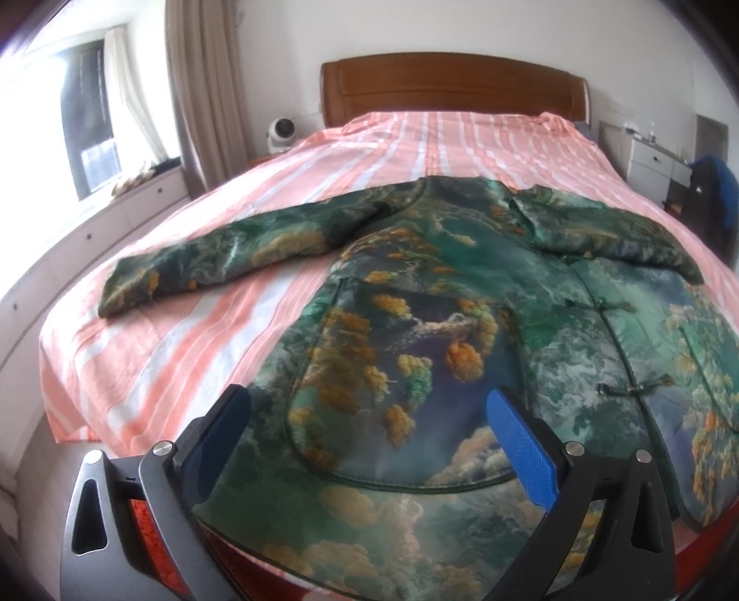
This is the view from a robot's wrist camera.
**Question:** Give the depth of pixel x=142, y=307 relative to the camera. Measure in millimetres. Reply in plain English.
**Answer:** Pixel x=142, y=307 has a depth from the camera of 279 millimetres.

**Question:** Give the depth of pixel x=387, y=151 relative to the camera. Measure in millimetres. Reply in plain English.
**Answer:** Pixel x=387, y=151 has a depth from the camera of 889 millimetres.

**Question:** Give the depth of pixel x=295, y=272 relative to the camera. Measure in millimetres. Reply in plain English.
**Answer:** Pixel x=295, y=272 has a depth from the camera of 303 millimetres.

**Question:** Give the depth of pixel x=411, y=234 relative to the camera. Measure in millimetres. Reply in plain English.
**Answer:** Pixel x=411, y=234 has a depth from the camera of 299 millimetres.

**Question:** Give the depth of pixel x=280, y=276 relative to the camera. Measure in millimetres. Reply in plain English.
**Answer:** Pixel x=280, y=276 has a depth from the camera of 301 millimetres.

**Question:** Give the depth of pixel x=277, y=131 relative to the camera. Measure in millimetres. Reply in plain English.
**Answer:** Pixel x=277, y=131 has a depth from the camera of 1615 millimetres.

